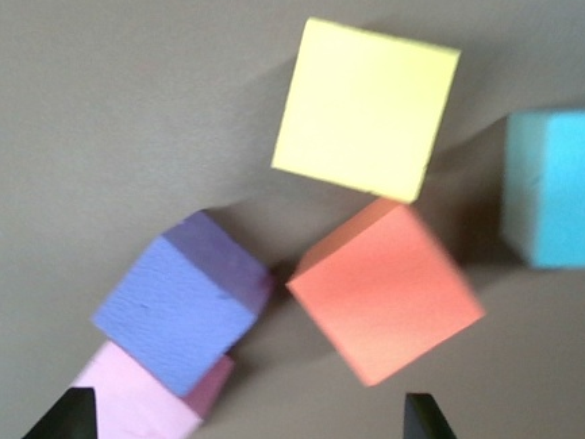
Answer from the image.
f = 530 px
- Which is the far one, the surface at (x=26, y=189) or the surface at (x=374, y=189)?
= surface at (x=26, y=189)
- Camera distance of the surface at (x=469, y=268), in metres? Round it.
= 0.28
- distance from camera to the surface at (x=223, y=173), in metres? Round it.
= 0.29
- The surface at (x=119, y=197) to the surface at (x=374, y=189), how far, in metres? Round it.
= 0.16
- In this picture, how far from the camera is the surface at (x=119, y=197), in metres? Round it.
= 0.30
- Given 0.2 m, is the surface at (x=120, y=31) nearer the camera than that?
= No
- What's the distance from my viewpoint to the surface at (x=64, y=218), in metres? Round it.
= 0.31
